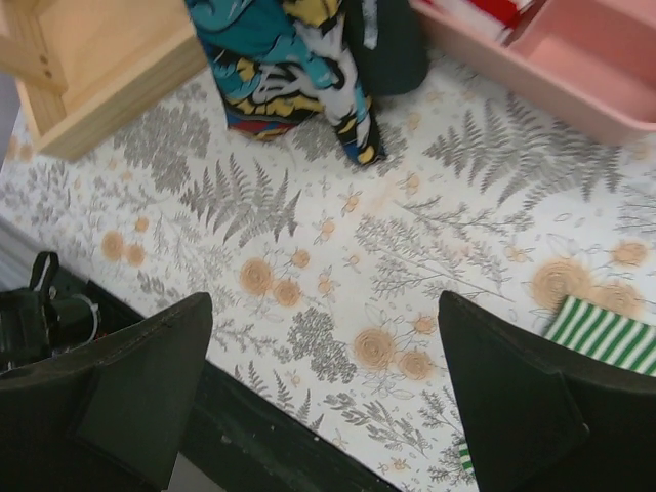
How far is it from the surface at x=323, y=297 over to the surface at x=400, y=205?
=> Approximately 11.9 cm
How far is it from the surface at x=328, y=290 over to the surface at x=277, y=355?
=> Approximately 9.1 cm
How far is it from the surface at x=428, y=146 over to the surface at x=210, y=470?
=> Approximately 42.5 cm
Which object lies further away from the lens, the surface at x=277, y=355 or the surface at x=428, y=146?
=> The surface at x=277, y=355
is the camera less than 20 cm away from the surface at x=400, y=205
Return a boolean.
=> False
